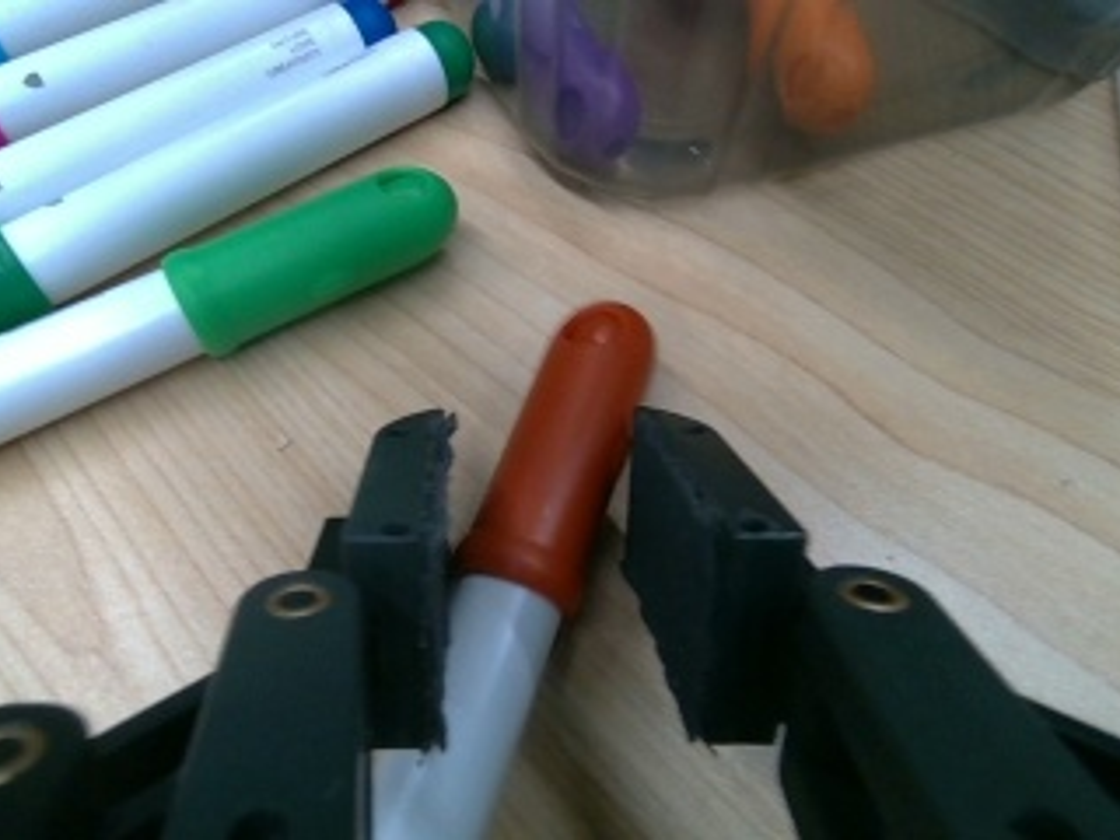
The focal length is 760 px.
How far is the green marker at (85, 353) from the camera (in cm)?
11.6
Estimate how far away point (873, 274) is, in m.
0.13
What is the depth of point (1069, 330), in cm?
12.7
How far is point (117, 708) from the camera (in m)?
0.10
